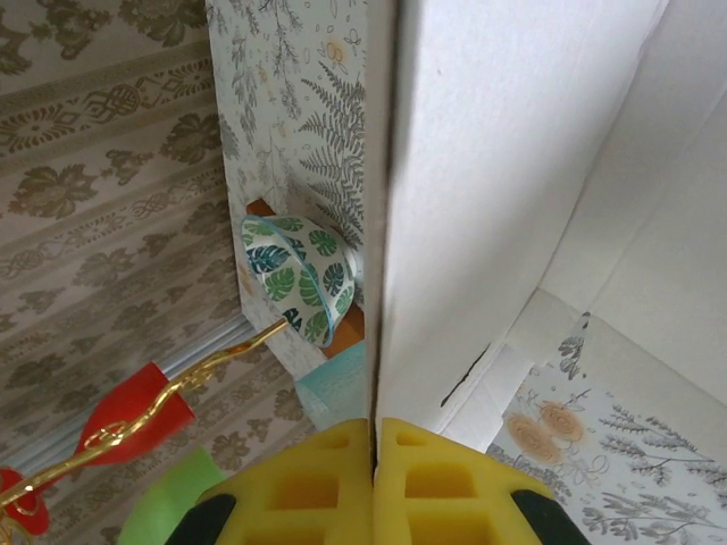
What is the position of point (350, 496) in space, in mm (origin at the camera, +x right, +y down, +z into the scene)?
(-2, 32, 63)

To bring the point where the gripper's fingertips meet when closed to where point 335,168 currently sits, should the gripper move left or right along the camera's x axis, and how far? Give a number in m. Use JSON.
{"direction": "left", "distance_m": 0.023}

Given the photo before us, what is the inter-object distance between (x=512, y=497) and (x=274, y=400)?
0.84 meters

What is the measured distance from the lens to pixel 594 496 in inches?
11.06

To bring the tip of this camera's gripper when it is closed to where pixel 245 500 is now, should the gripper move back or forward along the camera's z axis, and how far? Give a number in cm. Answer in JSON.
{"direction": "back", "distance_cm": 3.1}

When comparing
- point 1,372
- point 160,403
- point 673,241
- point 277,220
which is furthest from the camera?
point 1,372

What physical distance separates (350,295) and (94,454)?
265 millimetres

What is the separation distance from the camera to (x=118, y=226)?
48.2 cm

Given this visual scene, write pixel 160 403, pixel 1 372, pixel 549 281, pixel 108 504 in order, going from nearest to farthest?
pixel 549 281
pixel 160 403
pixel 1 372
pixel 108 504

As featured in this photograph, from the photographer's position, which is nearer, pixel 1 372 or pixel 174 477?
pixel 174 477

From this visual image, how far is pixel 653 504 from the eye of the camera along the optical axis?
0.793 ft

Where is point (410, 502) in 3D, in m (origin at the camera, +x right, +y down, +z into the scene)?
(0.006, 0.032, 0.061)

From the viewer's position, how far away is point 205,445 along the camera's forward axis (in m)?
0.79

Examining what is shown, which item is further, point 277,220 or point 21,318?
point 21,318

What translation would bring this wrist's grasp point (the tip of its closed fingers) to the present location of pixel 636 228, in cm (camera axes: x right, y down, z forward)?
(10.3, -5.2, 7.6)

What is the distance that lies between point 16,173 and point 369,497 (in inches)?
16.87

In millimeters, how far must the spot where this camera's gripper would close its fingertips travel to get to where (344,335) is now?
326

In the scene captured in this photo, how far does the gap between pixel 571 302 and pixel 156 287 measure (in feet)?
1.86

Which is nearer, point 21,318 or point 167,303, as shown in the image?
point 21,318

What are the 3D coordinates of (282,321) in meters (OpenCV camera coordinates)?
(-0.085, 0.050, 0.447)

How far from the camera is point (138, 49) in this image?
1.139ft

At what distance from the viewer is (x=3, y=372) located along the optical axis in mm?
537

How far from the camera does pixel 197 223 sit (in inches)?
22.40

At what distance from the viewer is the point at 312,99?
29.3 cm

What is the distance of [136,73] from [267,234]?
0.17 meters

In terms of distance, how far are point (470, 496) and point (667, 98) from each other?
0.14 m

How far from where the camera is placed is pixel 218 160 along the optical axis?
0.51 meters
